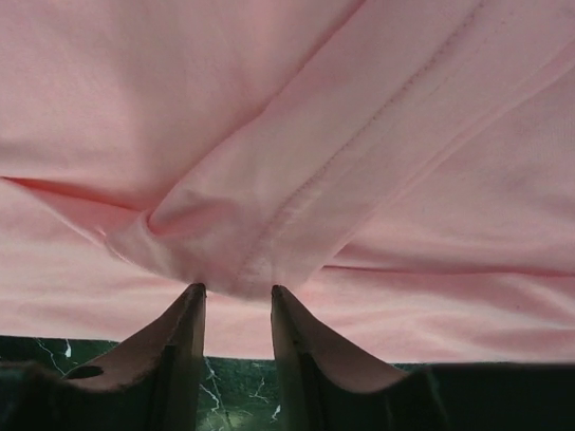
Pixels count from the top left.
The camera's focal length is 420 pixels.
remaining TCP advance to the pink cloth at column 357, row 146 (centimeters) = 1.9
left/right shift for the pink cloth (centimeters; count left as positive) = -3.6
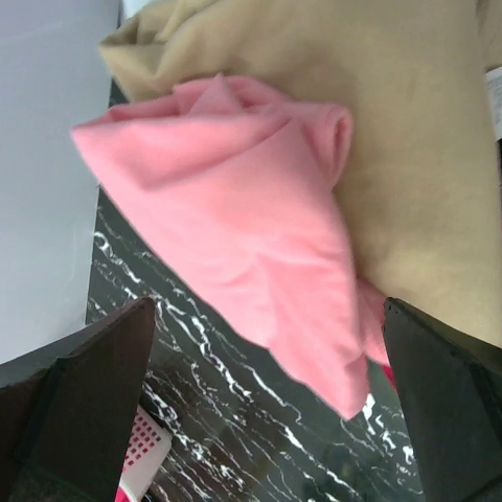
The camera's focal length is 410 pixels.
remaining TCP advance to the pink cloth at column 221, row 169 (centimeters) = 6.3
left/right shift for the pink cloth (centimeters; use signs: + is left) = 2.0
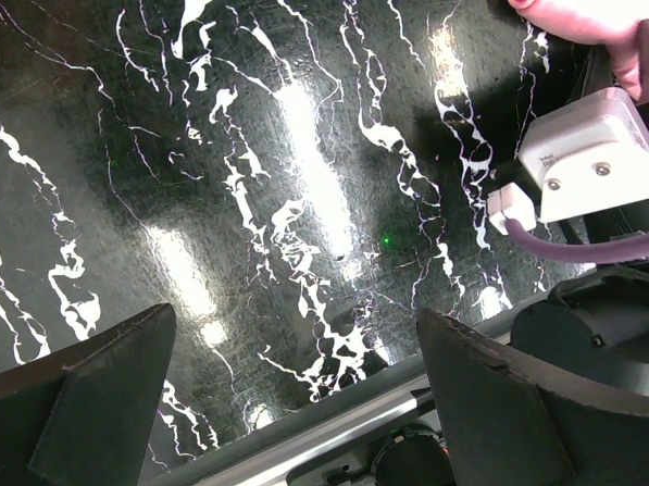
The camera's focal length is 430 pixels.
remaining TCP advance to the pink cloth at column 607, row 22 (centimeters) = 19.9
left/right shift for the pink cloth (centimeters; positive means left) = -18.7
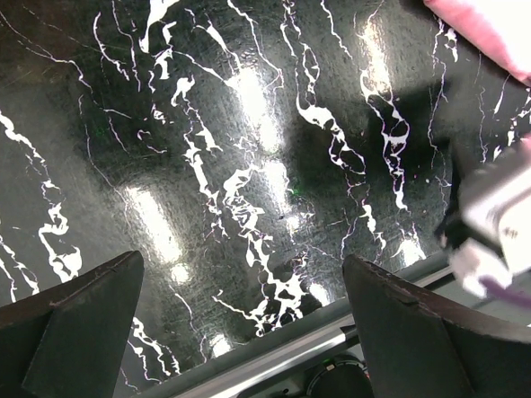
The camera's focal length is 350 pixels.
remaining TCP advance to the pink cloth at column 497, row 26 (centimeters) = 19.7
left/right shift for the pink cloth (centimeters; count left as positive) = -18.7
